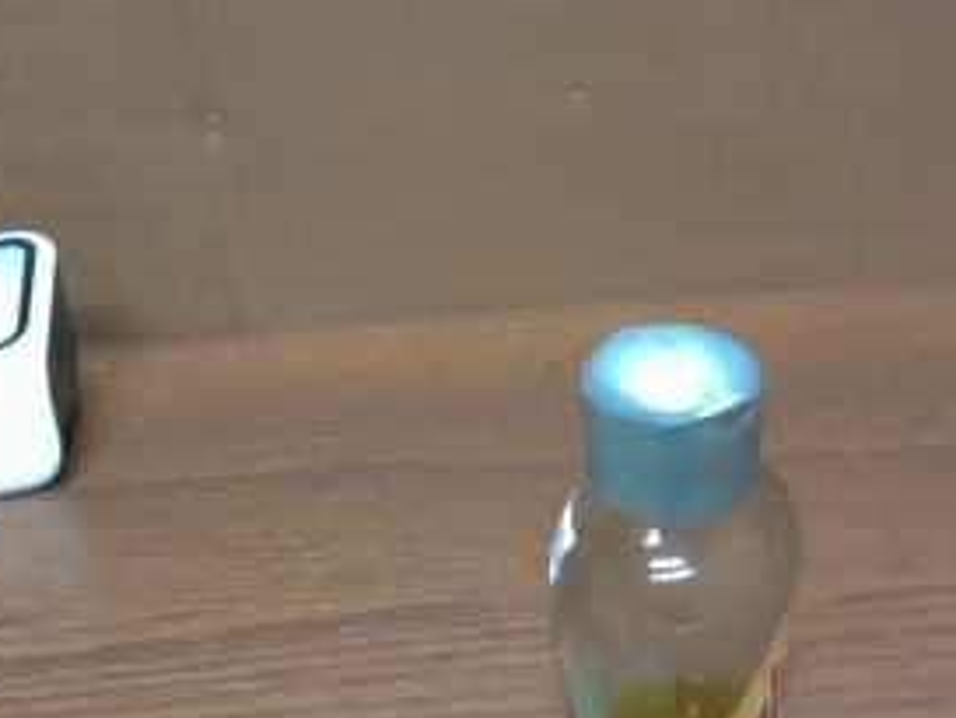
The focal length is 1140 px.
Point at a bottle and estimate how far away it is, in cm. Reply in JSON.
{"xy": [677, 530], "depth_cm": 19.6}
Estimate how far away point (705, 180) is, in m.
0.577
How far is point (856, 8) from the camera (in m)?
0.530
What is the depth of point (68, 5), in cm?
59.2
